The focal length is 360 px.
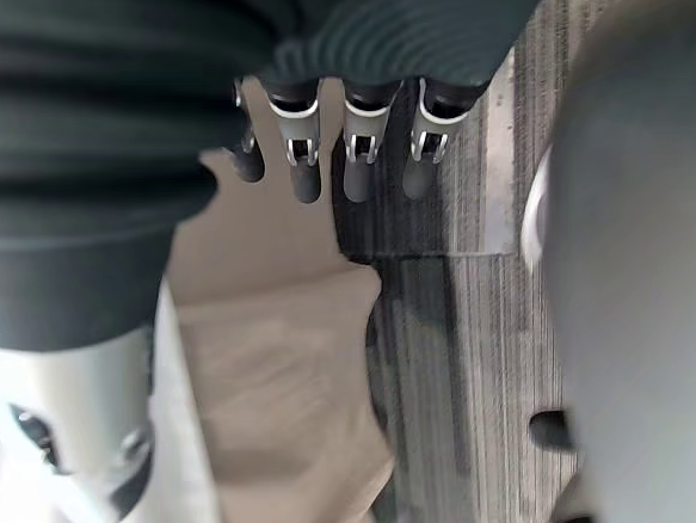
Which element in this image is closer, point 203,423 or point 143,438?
point 143,438

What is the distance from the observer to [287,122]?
0.440ft

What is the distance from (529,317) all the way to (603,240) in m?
0.51

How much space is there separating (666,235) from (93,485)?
155 mm

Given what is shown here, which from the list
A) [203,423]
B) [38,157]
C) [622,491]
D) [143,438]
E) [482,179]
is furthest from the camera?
[482,179]

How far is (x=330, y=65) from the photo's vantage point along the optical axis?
75 mm

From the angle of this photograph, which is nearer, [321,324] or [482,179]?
[321,324]

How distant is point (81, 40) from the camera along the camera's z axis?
1.60 inches

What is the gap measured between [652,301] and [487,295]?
0.51 m

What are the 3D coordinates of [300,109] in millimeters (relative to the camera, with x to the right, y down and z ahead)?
(-16, -52, 127)

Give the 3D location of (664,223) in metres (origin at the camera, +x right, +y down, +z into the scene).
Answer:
(0.088, -0.010, 0.104)

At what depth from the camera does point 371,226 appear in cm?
64.4

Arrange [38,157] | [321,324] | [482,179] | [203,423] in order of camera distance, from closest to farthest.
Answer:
1. [38,157]
2. [203,423]
3. [321,324]
4. [482,179]

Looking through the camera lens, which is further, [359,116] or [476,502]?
[476,502]

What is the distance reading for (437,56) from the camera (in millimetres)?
78

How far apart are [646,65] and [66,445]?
17.3 cm

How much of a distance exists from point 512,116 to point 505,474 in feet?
1.99

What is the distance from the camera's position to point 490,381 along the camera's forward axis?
62.3 centimetres

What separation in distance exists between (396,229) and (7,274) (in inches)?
23.42

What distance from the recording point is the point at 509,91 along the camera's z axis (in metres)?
0.53

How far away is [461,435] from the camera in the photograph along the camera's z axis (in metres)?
0.67

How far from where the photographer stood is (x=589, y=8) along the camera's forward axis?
1.597 ft

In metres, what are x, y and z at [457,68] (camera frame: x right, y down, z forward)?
(0.024, -0.043, 0.084)
